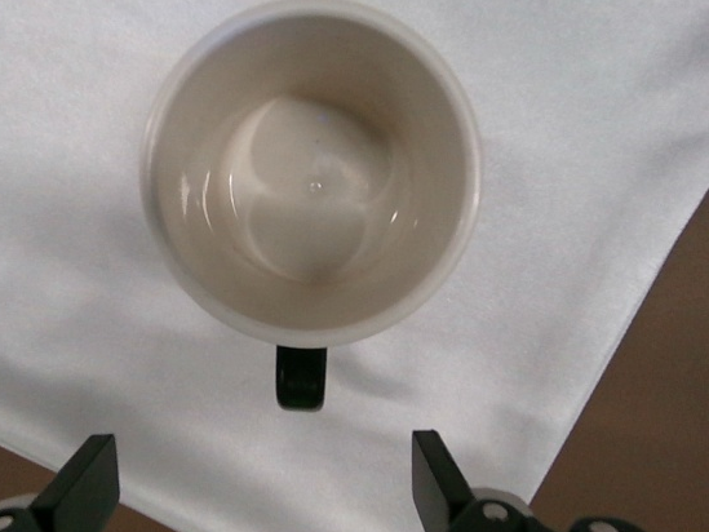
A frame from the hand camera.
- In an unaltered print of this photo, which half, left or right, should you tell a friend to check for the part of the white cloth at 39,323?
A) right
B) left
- B) left
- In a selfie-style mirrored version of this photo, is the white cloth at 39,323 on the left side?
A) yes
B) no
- B) no
